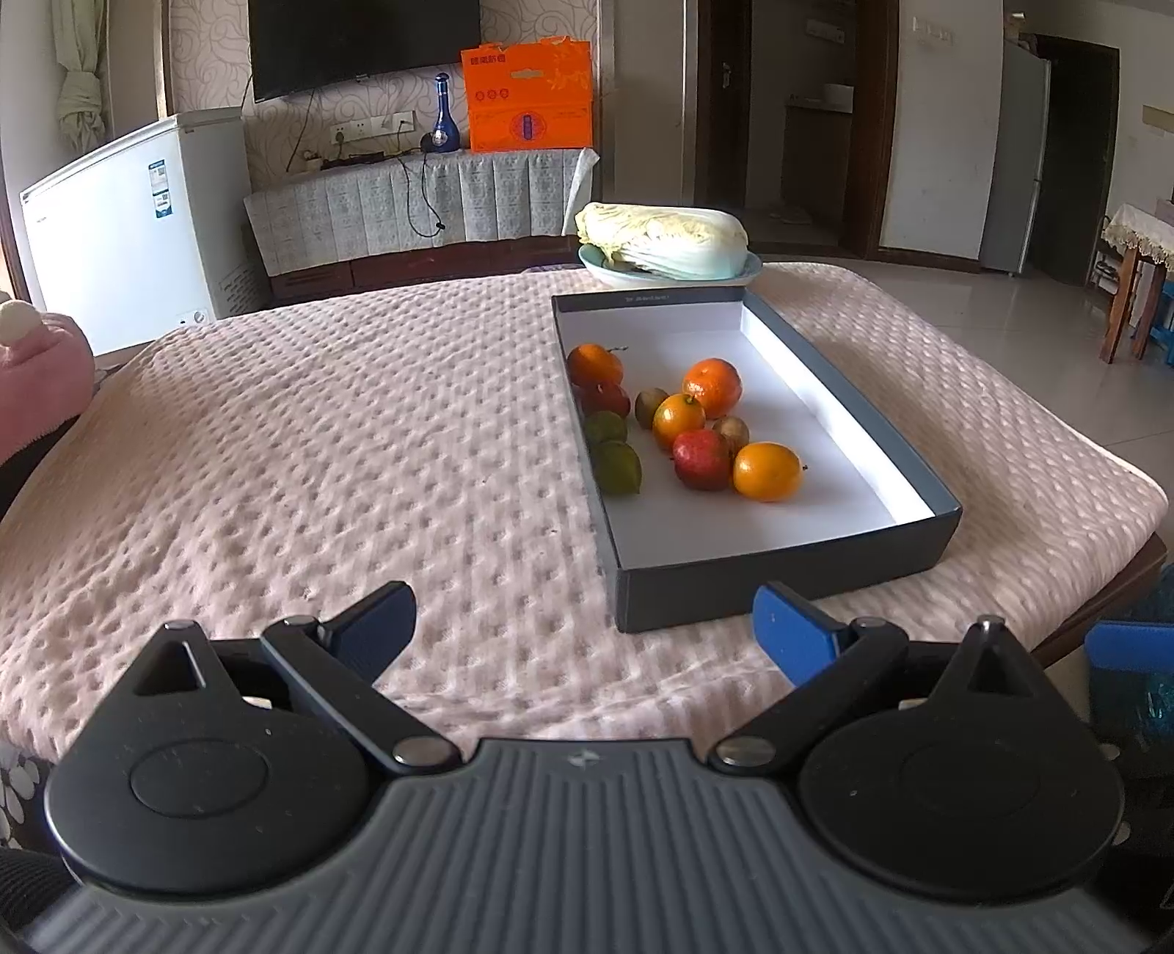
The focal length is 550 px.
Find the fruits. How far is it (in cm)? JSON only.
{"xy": [691, 439], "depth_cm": 29.1}
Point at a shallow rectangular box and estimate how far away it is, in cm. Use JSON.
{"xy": [734, 585], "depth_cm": 21.8}
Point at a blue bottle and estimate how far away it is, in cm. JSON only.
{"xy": [441, 122], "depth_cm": 167.4}
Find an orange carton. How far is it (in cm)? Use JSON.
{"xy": [527, 95], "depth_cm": 145.5}
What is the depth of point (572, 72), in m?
1.40
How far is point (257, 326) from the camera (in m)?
0.54
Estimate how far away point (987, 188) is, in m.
2.15
